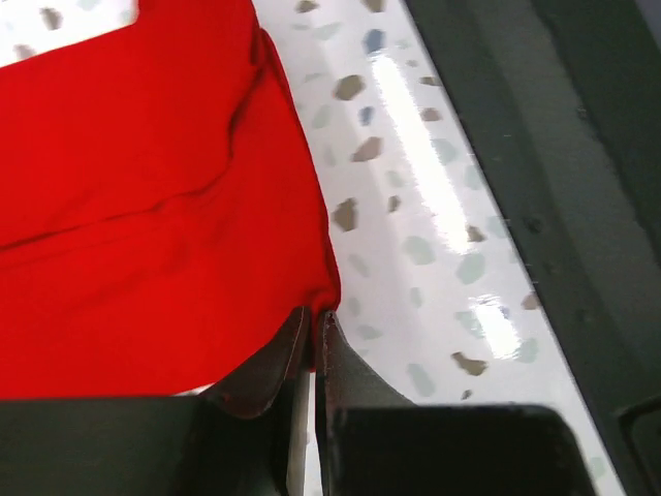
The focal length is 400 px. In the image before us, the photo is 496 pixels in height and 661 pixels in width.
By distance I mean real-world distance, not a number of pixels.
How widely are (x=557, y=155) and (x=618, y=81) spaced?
0.051 metres

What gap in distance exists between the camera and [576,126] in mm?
221

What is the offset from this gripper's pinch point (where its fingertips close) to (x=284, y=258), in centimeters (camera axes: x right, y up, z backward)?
(-2.2, 2.0, -8.3)

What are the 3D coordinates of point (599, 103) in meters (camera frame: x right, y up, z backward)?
(0.144, 0.081, -0.219)

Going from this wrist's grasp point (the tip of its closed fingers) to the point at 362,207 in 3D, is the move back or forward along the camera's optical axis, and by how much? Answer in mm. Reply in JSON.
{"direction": "forward", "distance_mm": 89}

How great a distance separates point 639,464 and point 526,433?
24.2 cm

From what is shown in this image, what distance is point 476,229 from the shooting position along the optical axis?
0.229 meters

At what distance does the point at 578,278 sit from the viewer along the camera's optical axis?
218mm

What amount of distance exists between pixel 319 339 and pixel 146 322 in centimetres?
17.5

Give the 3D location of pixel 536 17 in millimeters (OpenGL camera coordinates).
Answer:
(113, 133, -226)

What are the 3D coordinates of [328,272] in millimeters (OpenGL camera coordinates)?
(-5, -12, -234)

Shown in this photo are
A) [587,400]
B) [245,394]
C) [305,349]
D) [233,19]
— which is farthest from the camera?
[233,19]

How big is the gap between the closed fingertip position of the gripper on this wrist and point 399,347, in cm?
9.8

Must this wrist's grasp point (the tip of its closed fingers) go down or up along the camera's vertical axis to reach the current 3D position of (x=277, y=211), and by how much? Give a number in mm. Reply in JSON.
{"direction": "up", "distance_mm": 48}

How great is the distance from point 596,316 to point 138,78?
30.4 cm

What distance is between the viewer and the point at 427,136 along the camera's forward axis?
0.771ft

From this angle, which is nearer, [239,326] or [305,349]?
[305,349]

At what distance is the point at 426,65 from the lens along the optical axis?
9.35 inches

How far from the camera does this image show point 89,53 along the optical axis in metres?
0.259

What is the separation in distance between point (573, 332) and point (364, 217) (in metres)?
0.131

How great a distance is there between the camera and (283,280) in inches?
9.05

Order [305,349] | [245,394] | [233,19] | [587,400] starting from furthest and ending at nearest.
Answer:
1. [233,19]
2. [587,400]
3. [305,349]
4. [245,394]

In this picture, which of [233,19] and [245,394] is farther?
[233,19]

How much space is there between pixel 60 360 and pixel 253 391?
237mm

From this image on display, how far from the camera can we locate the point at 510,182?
0.226 meters

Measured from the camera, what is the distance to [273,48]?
24.4 centimetres

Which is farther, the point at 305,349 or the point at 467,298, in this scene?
the point at 467,298
